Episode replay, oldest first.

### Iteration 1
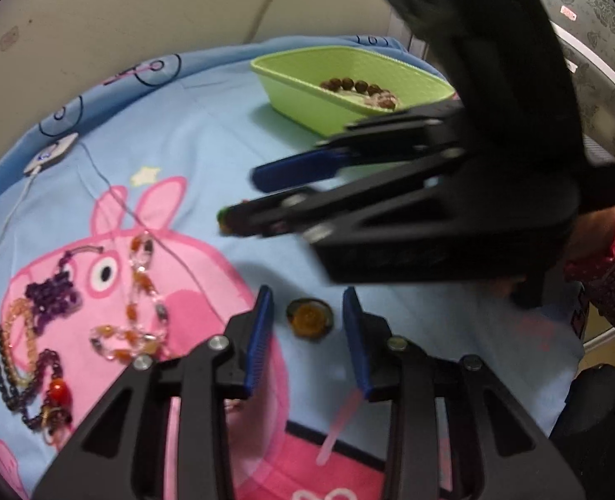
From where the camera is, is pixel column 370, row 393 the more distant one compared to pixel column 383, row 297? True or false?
False.
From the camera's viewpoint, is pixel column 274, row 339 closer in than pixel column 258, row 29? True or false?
True.

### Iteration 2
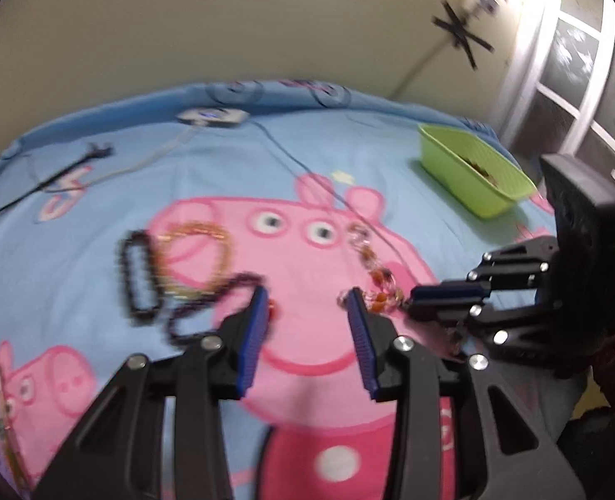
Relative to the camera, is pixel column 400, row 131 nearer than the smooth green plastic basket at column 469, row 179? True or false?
False.
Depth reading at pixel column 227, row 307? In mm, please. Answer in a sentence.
Pixel column 227, row 307 lies at roughly 157 millimetres from the camera.
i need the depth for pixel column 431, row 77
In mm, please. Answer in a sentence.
From where the picture was taken, pixel column 431, row 77 is about 418 millimetres away.
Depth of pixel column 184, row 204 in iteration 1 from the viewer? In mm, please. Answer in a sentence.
From where the picture was taken, pixel column 184, row 204 in iteration 1 is about 160 millimetres away.
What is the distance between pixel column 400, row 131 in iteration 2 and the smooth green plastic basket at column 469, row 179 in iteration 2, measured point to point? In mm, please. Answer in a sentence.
The vector from pixel column 400, row 131 in iteration 2 to the smooth green plastic basket at column 469, row 179 in iteration 2 has a length of 204 millimetres.
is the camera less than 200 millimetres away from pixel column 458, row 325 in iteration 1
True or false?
True.
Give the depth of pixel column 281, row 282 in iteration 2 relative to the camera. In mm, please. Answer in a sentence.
Judging by eye, pixel column 281, row 282 in iteration 2 is 177 millimetres from the camera.
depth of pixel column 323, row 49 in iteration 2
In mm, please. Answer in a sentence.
Pixel column 323, row 49 in iteration 2 appears at a camera distance of 331 millimetres.
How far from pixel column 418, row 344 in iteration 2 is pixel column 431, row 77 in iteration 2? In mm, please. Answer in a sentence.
The Euclidean distance from pixel column 431, row 77 in iteration 2 to pixel column 418, row 344 in iteration 2 measures 578 millimetres.
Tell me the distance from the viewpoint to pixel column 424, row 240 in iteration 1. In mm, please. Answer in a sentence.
Pixel column 424, row 240 in iteration 1 has a depth from the camera of 52 millimetres.
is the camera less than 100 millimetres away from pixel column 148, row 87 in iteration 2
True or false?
False.
